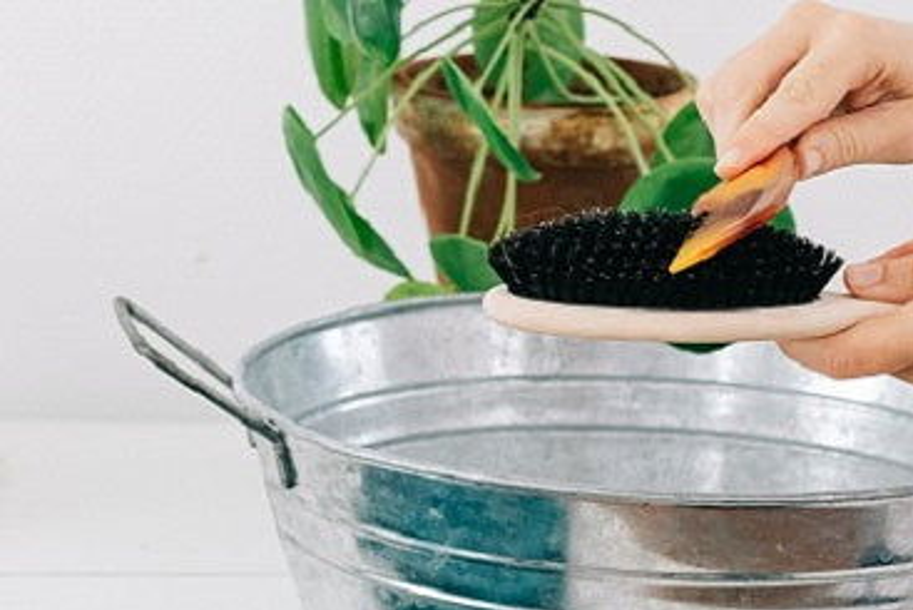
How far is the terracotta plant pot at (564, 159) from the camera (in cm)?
145.4
